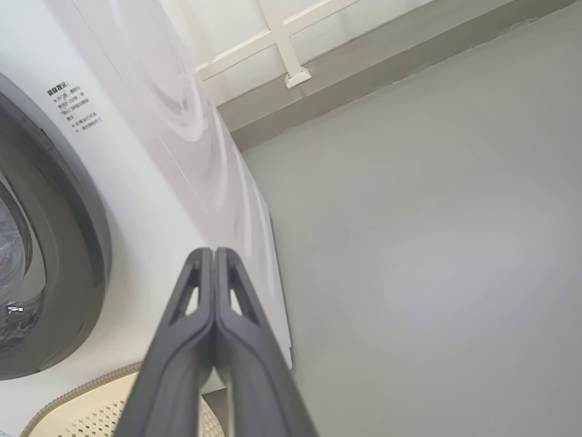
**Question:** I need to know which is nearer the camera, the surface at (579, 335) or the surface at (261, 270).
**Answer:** the surface at (579, 335)

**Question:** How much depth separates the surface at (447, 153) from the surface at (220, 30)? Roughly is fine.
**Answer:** 32 centimetres

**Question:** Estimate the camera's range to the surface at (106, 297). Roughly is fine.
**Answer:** 48 centimetres

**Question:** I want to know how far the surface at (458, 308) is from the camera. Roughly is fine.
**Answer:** 63 centimetres

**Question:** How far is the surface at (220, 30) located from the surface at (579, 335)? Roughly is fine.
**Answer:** 110 centimetres

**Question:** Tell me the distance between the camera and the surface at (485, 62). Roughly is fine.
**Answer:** 110 centimetres

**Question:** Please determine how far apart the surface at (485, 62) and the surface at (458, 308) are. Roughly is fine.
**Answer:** 72 centimetres

